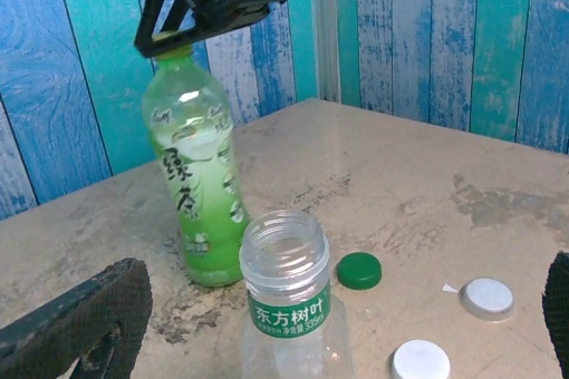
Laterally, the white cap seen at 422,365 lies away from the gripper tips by 5 centimeters right.
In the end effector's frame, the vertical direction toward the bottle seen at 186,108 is down.
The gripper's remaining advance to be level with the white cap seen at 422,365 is 12 centimeters.
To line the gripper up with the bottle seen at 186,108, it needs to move 12 centimeters left.
